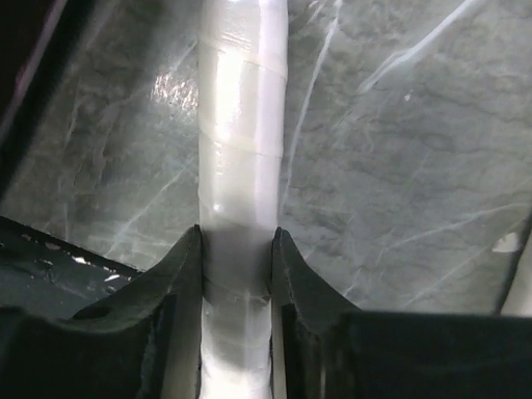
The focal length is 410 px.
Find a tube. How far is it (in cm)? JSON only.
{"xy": [244, 4], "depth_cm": 10.9}
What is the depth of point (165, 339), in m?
0.074
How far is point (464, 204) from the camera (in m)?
0.149
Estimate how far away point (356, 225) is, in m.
0.157
